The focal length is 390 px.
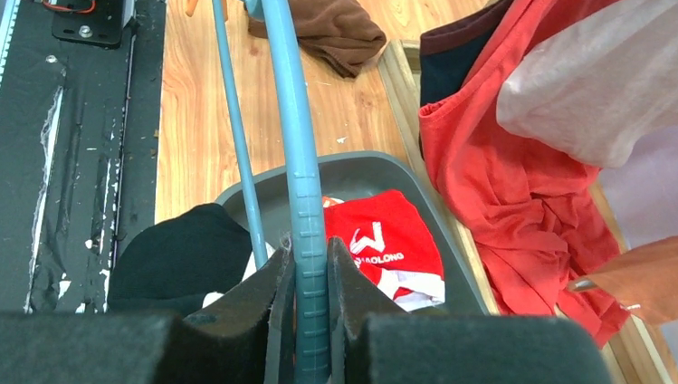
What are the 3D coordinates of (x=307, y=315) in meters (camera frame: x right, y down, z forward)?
(-0.009, 0.036, 0.114)

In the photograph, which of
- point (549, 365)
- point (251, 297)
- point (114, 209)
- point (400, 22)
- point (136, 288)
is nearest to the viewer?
point (549, 365)

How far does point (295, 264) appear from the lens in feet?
0.384

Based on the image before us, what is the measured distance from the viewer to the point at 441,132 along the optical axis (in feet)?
1.353

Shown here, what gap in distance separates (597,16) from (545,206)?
1.022 ft

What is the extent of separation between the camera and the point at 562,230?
1.770ft

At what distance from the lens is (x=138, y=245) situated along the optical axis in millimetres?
332

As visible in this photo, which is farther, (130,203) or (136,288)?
(130,203)

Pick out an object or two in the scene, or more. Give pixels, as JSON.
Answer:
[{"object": "blue-grey plastic hanger", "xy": [300, 162]}]

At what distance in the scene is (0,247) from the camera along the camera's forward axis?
342mm

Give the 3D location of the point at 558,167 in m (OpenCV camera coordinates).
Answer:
(0.294, -0.033, 0.524)

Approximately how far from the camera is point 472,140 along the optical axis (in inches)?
18.51

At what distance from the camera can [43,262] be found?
35.2cm

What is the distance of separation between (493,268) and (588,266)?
0.454 ft

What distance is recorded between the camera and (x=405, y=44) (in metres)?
0.573

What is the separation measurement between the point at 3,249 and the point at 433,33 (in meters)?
0.453

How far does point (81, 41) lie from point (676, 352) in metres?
0.911

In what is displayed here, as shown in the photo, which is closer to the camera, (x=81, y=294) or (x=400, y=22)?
(x=81, y=294)
